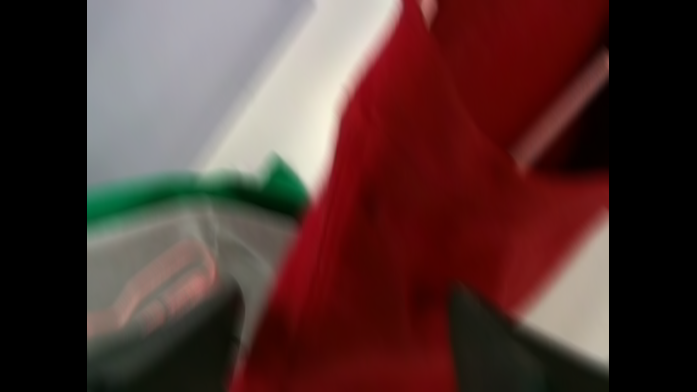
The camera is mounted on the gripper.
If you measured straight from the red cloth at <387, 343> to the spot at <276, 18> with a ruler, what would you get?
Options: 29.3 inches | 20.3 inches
29.3 inches
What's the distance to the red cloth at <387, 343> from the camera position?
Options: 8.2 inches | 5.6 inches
5.6 inches
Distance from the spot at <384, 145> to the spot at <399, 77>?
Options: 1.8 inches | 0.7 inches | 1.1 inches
0.7 inches
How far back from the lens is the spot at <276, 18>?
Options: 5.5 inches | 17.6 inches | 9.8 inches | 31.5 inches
31.5 inches
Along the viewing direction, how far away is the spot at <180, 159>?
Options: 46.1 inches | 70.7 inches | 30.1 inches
30.1 inches
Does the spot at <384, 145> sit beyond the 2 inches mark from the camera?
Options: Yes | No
Yes
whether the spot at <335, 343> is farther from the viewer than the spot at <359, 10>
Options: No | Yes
No
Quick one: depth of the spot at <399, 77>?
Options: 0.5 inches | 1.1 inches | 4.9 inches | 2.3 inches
4.9 inches
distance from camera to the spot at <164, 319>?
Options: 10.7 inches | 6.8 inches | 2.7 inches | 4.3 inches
4.3 inches
